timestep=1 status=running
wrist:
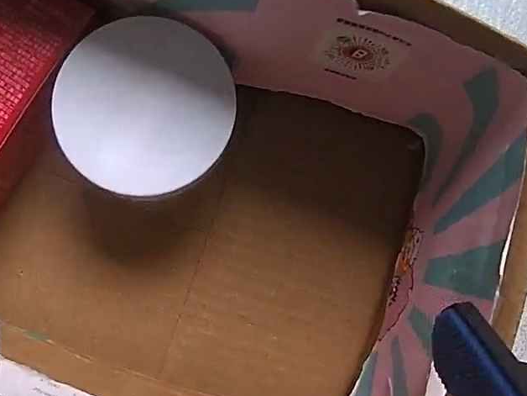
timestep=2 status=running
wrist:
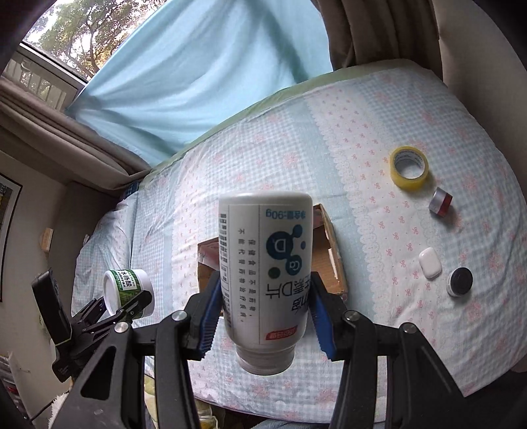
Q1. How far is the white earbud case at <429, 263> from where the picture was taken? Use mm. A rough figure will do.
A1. 291 millimetres

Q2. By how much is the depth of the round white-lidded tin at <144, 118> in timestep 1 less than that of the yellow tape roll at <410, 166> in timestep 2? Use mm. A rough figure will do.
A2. 182 millimetres

